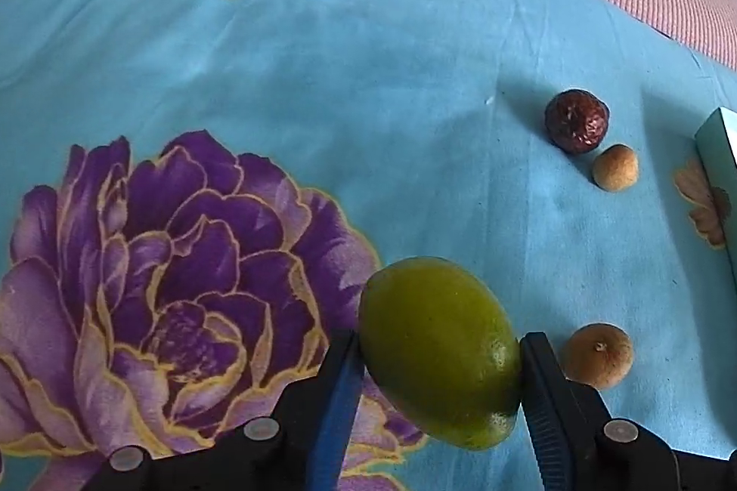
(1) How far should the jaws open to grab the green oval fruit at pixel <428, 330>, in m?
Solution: 0.035 m
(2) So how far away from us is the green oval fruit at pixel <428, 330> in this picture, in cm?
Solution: 10.1 cm
